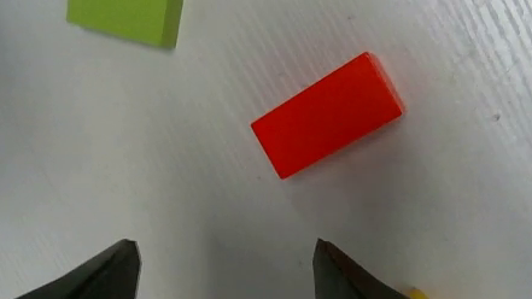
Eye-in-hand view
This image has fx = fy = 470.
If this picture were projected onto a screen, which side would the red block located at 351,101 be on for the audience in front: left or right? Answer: right
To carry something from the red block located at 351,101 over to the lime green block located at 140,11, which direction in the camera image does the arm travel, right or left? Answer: left
